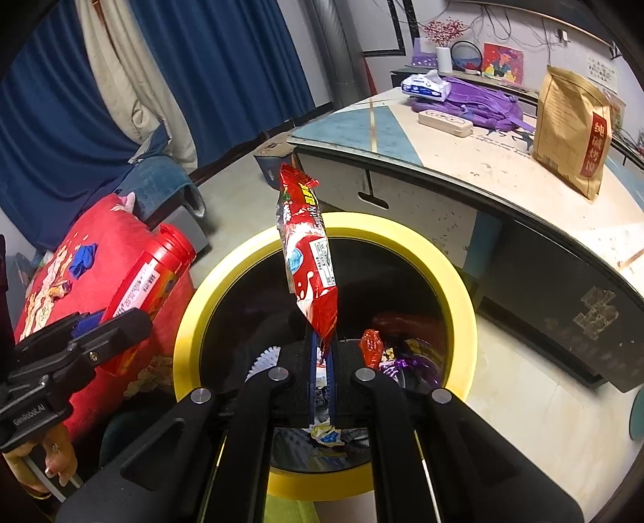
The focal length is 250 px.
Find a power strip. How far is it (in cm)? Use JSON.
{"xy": [457, 126], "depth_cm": 47.3}
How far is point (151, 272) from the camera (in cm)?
11.2
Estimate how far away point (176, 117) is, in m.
1.327
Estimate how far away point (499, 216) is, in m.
0.358
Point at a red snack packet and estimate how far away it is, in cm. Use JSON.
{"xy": [305, 244], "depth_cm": 12.4}
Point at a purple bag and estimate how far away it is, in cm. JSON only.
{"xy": [486, 108], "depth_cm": 49.3}
